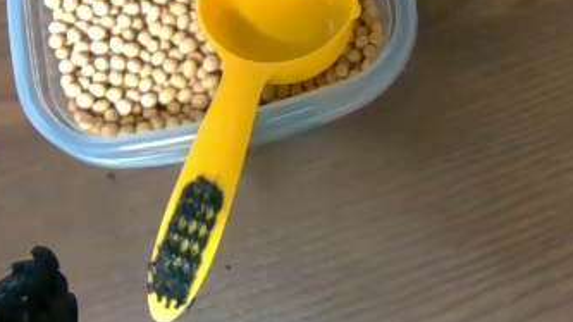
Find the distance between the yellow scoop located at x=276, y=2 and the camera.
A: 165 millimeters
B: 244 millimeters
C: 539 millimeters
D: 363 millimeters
B: 244 millimeters
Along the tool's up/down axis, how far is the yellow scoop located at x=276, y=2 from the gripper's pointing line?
5 millimeters up
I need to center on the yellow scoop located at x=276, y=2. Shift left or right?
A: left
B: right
A: left
